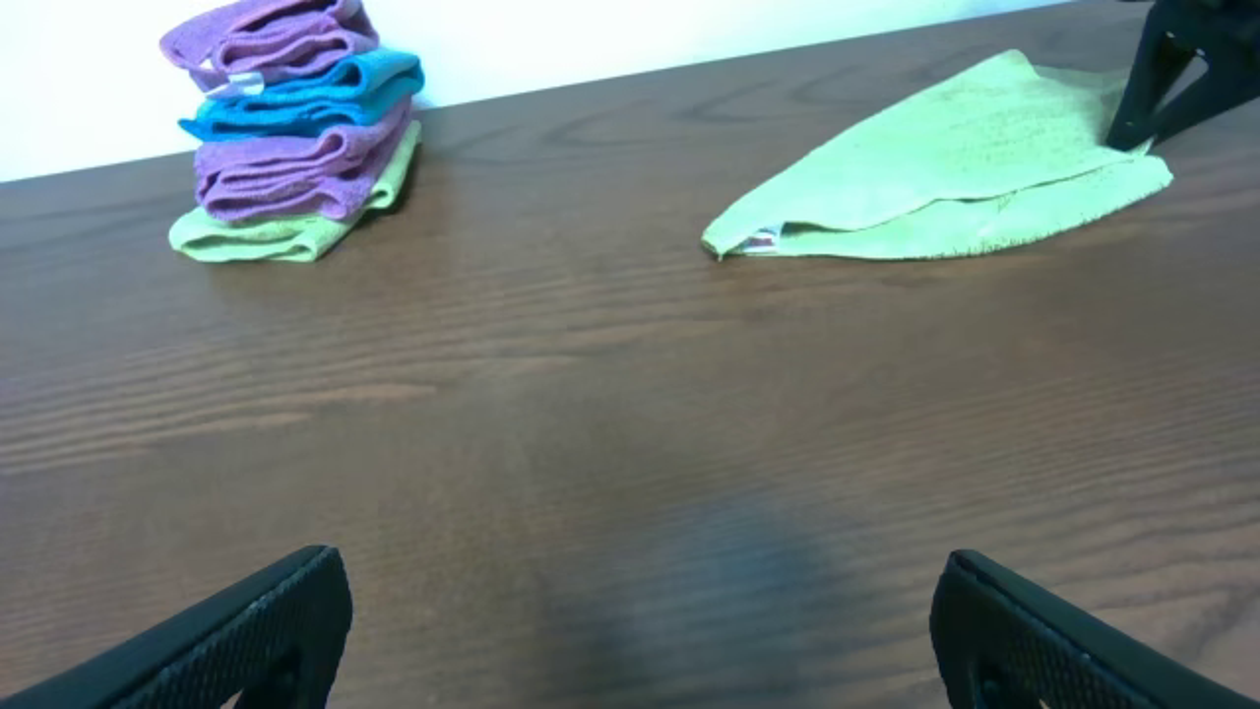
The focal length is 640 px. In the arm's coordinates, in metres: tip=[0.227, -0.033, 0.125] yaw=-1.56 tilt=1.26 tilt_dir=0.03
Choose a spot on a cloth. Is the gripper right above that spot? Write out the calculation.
Cloth: at (973, 170)
Where the gripper would land: below the image
Offset right in the image ≈ 0.202 m
Offset up in the image ≈ 0.318 m
Image right, in the arm's axes = (cos(yaw), sin(yaw)) = (cos(-1.56), sin(-1.56)) = (0.011, -1.000)
Image up, in the arm's axes = (-sin(yaw), cos(yaw)) = (1.000, 0.011)
Move = offset right × image right + offset up × image up = 0.202 × (0.011, -1.000) + 0.318 × (1.000, 0.011) = (0.320, -0.199) m
New position = tip + move = (0.227, -0.033) + (0.320, -0.199) = (0.547, -0.232) m
Distance to move = √(0.320² + (-0.199)²) = 0.377 m
Lined up (within 0.02 m)? 0.377 ≥ 0.02, so no
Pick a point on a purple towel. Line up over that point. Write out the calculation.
Purple towel: at (264, 176)
Where the gripper would land: below the image
Offset right in the image ≈ -0.239 m
Offset up in the image ≈ 0.320 m
Image right, in the arm's axes = (cos(yaw), sin(yaw)) = (cos(-1.56), sin(-1.56)) = (0.011, -1.000)
Image up, in the arm's axes = (-sin(yaw), cos(yaw)) = (1.000, 0.011)
Move = offset right × image right + offset up × image up = -0.239 × (0.011, -1.000) + 0.320 × (1.000, 0.011) = (0.317, 0.243) m
New position = tip + move = (0.227, -0.033) + (0.317, 0.243) = (0.544, 0.210) m
Distance to move = √(0.317² + 0.243²) = 0.399 m
Lined up before moving (within 0.02 m)? 0.399 ≥ 0.02, so no
